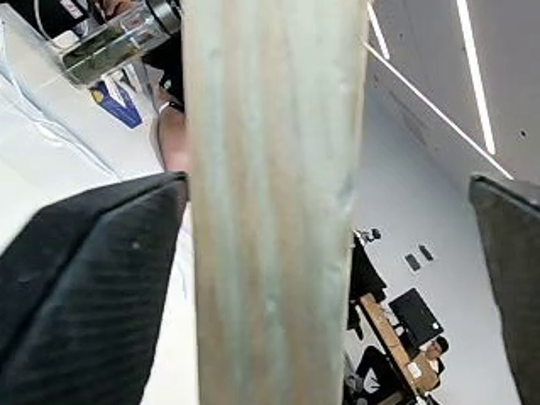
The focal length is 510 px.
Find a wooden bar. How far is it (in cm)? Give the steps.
Location: (273, 29)
Endpoints: (193, 224), (348, 236)
Apparent size = sqrt((348 - 193)^2 + (236 - 224)^2) = 155 px
Physical size ≈ 2.6 cm
Depth = focal length * physical size / apparent size = 510 * 2.6 / 155 = 8.6 cm
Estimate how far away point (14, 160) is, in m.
0.457
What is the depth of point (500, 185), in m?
0.089
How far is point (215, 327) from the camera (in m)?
0.089
